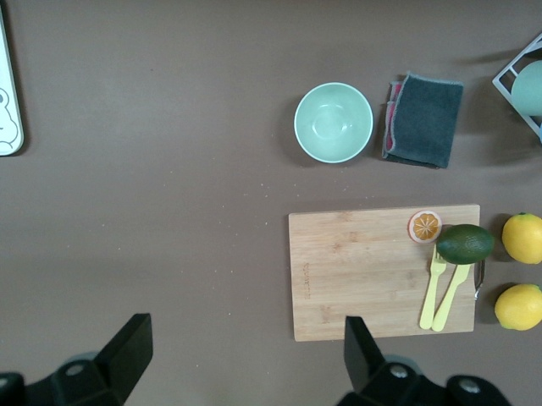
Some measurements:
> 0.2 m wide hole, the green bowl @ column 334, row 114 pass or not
yes
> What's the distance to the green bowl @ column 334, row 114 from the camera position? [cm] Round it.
53 cm
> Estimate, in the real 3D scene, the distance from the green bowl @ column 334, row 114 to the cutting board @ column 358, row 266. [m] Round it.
0.26 m
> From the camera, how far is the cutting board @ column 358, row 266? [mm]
573 mm
